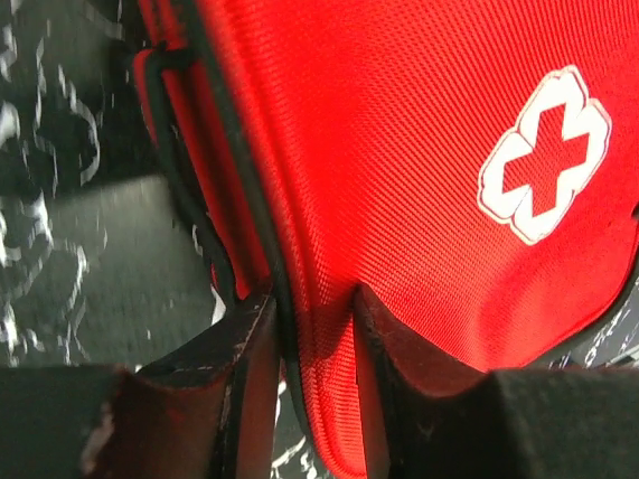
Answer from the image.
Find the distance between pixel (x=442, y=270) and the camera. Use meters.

0.155m

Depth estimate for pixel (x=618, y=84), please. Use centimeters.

16.8cm

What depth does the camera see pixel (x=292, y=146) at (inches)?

4.3in

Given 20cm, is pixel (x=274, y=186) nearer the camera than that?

Yes

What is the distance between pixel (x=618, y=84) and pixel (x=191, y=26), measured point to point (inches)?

6.4in

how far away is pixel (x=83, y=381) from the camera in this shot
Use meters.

0.033m

